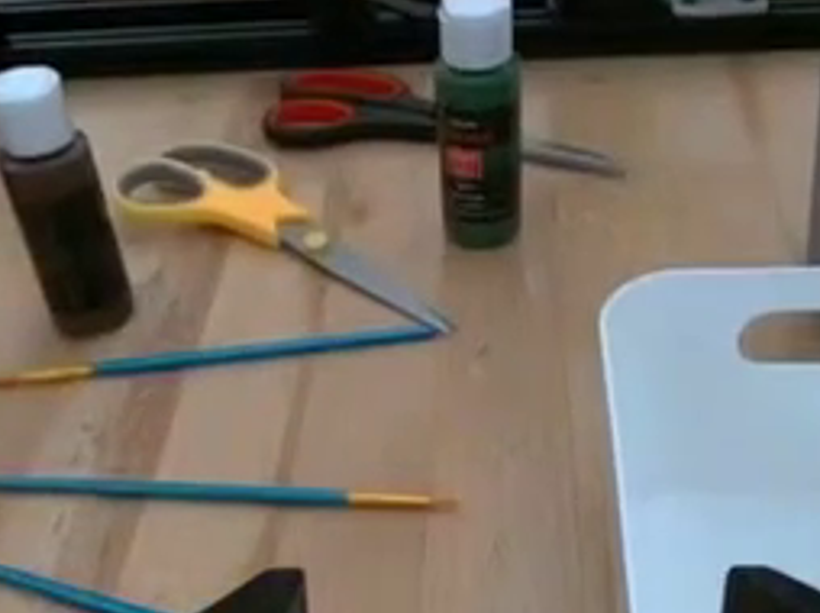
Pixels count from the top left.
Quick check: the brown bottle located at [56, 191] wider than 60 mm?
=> nope
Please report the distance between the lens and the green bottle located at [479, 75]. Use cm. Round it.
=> 39 cm
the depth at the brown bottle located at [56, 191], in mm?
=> 370 mm
